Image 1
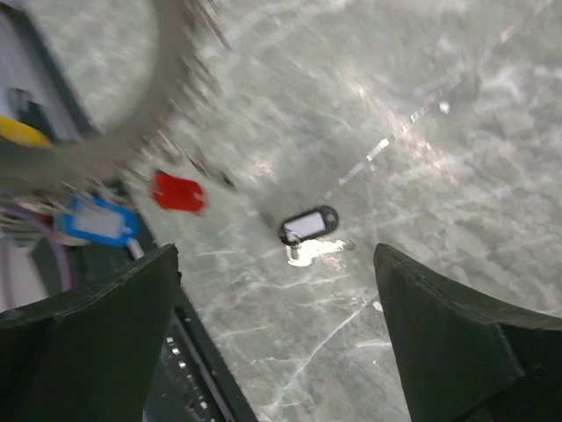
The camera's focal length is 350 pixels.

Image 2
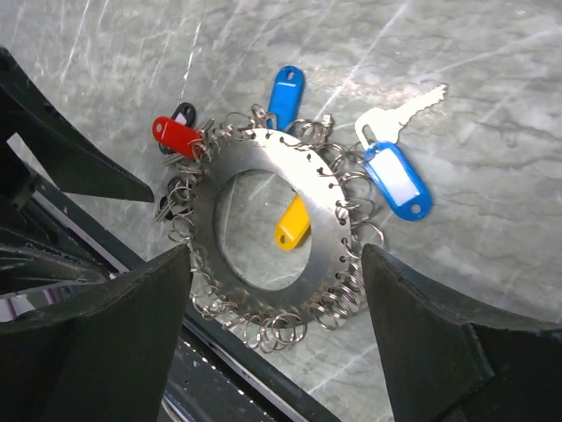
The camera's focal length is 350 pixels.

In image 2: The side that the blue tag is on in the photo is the right.
